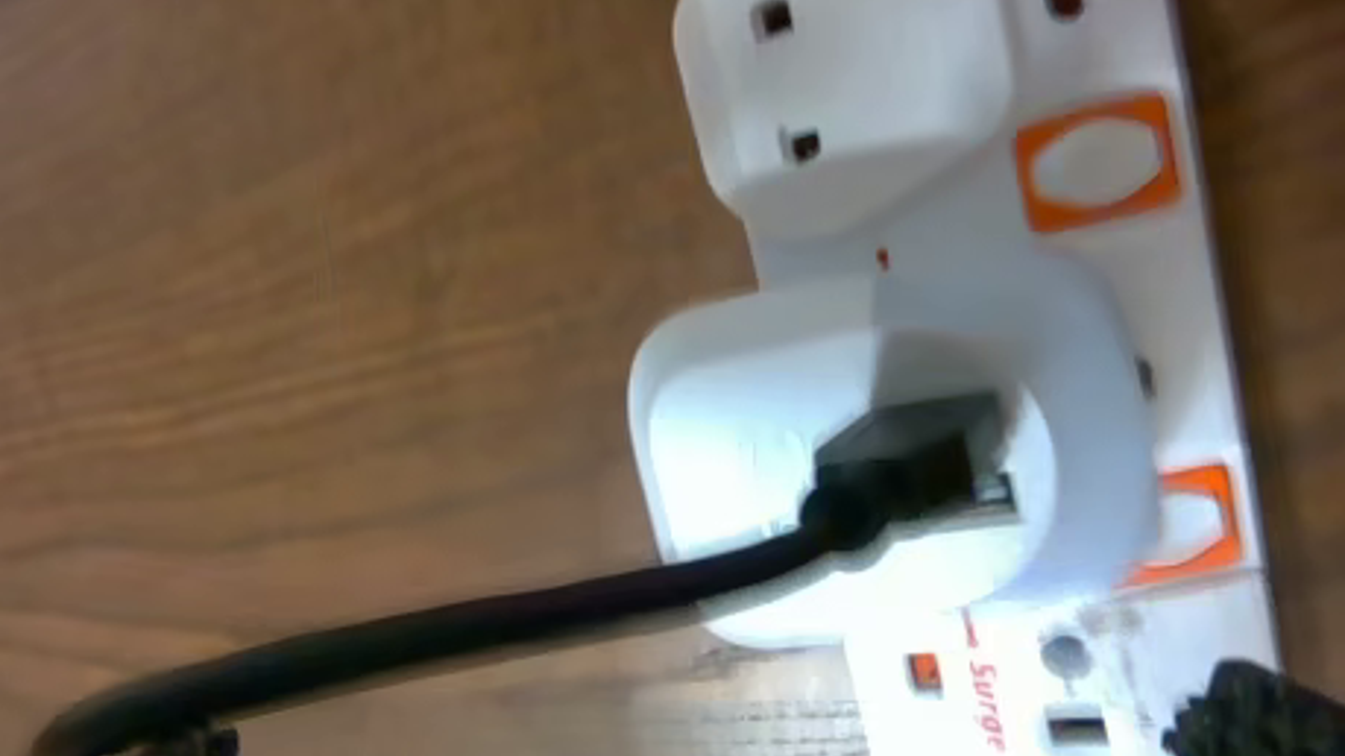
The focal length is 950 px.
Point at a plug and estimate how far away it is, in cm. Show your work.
Pixel: (842, 36)
Edge pixels: (684, 86), (1006, 36)
Size in pixels = √((1006 − 684)² + (86 − 36)²) = 326 px
Physical size ≈ 4.7 cm
Depth = focal length × physical size / size in pixels = 950 × 4.7 / 326 = 13.7 cm
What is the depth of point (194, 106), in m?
0.226
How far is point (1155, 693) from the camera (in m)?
0.149
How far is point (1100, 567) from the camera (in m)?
0.118
